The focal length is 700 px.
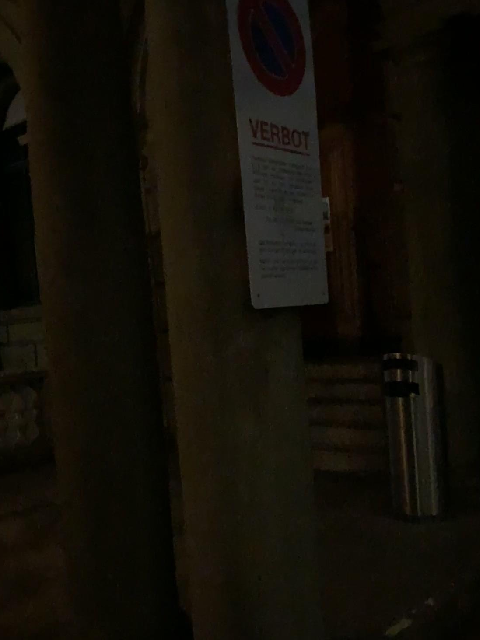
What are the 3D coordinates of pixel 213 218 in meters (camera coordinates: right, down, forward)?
(-0.08, -0.29, 2.01)

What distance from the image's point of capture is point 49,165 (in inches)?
96.8

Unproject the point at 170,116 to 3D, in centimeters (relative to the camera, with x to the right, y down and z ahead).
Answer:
(-20, -60, 205)

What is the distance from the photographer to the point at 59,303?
246cm

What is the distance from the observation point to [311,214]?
7.04 feet

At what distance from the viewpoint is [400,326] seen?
15.8 ft

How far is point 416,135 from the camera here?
478 centimetres

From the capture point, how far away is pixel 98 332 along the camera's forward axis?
2461mm

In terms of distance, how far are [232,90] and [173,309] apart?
2.16 feet

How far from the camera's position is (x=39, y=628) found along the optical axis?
3083mm

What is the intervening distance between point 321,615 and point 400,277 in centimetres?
304

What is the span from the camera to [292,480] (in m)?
2.05

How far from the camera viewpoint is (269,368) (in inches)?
79.7

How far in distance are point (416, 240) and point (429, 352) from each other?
2.51ft

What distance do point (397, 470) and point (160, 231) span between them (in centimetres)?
284

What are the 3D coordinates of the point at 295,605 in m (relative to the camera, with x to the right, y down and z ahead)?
(0.16, 0.84, 2.03)

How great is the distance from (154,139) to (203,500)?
1.09 m

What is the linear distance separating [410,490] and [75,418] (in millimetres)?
2618
